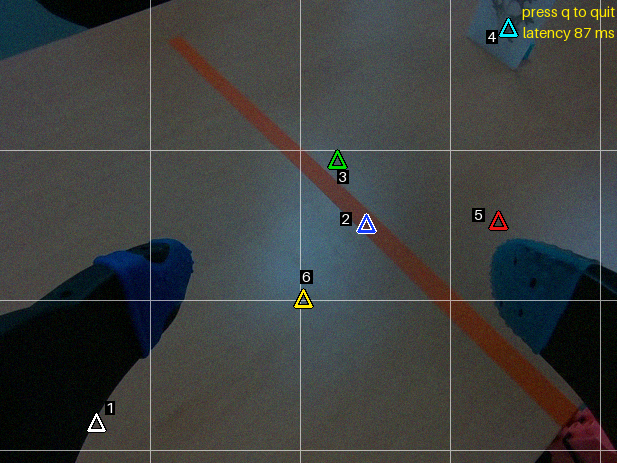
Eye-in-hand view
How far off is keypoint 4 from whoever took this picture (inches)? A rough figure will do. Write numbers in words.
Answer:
seventeen inches
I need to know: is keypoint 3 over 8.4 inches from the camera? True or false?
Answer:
true
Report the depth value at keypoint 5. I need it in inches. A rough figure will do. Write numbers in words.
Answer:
thirteen inches
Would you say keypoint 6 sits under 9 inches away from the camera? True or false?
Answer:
false
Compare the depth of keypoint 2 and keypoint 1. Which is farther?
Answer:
keypoint 2
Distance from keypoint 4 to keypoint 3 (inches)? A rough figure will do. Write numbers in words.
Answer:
eleven inches
